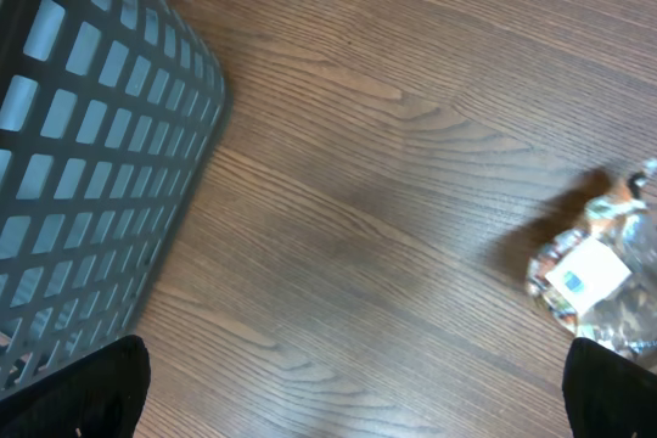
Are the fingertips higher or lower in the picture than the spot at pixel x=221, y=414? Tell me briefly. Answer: In the picture, the fingertips appear higher than the spot at pixel x=221, y=414.
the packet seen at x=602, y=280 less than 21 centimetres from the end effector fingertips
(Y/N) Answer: N.
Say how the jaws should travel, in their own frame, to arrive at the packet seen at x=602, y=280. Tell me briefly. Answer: Move 19.9 centimetres right, 10.7 centimetres down and 18.9 centimetres forward.
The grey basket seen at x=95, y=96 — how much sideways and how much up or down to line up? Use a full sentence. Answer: Before approaching the grey basket seen at x=95, y=96, the arm must first move 15.3 centimetres left and 3.6 centimetres up.
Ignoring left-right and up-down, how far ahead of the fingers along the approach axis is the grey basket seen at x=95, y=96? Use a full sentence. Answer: In the gripper's forward direction, the gap from the tips to the grey basket seen at x=95, y=96 measures 17.2 centimetres.
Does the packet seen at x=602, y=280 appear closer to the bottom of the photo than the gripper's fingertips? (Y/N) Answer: N.
